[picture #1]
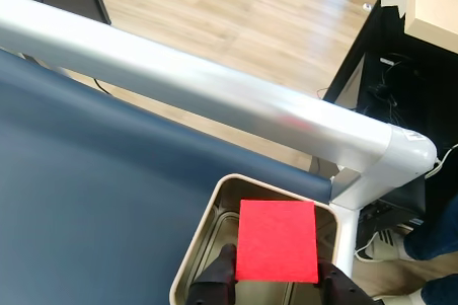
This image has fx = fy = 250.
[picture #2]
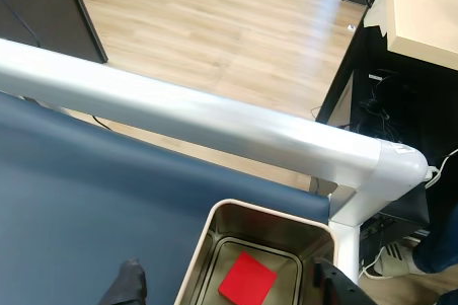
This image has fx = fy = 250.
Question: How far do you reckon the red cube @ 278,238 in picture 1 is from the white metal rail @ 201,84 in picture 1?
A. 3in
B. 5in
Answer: B.

